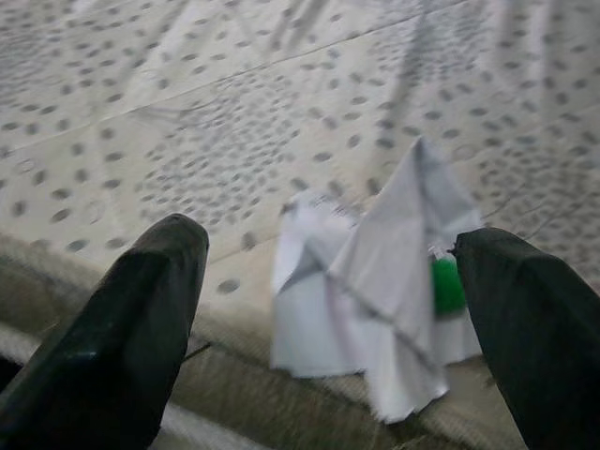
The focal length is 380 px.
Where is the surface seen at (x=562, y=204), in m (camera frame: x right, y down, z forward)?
(0.115, -0.008, 0.167)

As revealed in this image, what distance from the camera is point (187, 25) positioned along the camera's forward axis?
23.4cm

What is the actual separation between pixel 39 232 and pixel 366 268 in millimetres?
142

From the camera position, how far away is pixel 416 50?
0.705 feet

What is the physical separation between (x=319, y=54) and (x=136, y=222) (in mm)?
134

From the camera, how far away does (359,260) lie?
0.511 ft

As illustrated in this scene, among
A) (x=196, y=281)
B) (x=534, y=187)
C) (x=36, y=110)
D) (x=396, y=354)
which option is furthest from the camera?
(x=36, y=110)

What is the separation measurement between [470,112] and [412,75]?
1.45 inches

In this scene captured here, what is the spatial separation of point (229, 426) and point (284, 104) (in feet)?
0.502

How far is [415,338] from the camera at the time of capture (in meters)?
0.140

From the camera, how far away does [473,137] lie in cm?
18.5

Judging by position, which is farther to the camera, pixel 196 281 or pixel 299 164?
pixel 299 164

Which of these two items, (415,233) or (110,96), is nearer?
(415,233)

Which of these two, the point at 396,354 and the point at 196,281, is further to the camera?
the point at 396,354

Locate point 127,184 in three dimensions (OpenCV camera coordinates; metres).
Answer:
(-0.079, -0.018, 0.180)

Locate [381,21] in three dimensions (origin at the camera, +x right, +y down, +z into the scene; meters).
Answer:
(0.050, -0.120, 0.228)

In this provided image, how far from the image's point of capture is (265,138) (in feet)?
0.622

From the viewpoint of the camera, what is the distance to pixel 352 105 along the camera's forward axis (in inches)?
7.76

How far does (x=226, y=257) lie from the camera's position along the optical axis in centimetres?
16.0

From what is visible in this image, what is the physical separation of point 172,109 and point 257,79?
0.158 ft

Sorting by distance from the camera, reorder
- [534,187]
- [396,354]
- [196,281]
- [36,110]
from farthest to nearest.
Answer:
[36,110], [534,187], [396,354], [196,281]

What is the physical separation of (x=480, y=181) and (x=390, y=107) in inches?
2.28

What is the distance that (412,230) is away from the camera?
16.1 cm
